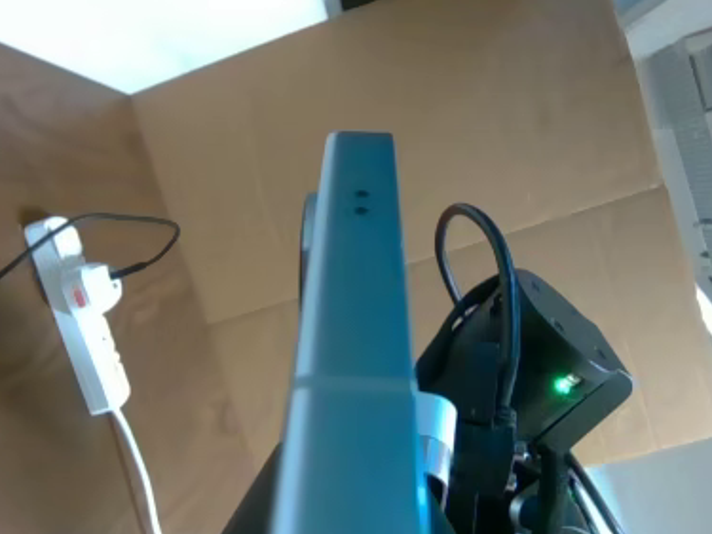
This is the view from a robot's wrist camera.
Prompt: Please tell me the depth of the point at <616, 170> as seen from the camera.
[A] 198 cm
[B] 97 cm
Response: B

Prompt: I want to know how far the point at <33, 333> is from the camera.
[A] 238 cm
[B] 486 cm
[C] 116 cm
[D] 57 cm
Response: D

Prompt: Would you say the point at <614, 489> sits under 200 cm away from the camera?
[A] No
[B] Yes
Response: A

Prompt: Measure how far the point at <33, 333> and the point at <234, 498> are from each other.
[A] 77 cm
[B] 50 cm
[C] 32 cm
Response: B

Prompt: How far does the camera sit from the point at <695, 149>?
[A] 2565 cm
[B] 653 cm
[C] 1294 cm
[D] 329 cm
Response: D

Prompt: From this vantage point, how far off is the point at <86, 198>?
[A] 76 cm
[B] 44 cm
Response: A

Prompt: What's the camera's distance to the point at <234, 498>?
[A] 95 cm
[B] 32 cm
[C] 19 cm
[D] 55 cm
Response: A

